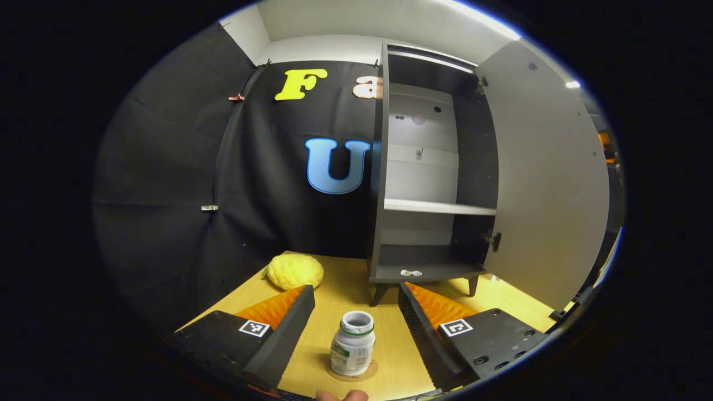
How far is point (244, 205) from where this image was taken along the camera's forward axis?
0.815 metres

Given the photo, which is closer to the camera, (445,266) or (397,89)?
(445,266)

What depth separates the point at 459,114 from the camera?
60.9 cm

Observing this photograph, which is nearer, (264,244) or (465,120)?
(465,120)

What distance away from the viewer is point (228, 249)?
79.9cm

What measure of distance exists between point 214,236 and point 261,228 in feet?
0.939

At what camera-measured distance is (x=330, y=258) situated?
0.834 metres

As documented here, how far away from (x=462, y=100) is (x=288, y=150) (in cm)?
88.3

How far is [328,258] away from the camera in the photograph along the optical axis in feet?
2.731

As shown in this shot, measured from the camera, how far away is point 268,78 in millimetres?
761

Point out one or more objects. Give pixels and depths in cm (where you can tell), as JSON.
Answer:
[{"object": "cabinet", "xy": [429, 183], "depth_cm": 68.7}, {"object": "yellow knobbly fruit", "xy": [294, 271], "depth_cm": 47.8}, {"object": "round coaster", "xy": [368, 373]}, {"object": "tabletop", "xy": [345, 284], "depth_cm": 58.9}, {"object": "bottle", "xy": [353, 343]}]

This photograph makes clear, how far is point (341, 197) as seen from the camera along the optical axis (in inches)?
33.93

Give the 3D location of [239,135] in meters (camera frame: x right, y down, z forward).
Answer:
(-0.640, -0.423, 0.772)

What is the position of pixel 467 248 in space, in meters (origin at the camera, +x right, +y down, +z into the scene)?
(0.405, 0.189, 0.534)

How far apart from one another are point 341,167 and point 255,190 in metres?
0.465

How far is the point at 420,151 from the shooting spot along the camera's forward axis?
2.208 feet

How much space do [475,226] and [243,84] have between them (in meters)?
1.473

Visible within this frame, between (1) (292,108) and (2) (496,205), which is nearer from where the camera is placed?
(2) (496,205)
